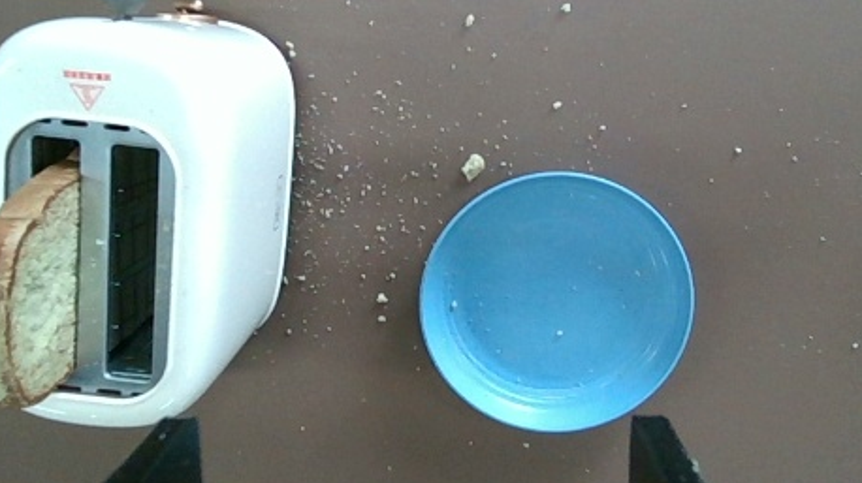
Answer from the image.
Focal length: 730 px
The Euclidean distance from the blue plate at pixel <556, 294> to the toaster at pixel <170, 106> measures 30.8 centimetres.
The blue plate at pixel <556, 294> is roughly 19.5 centimetres across.
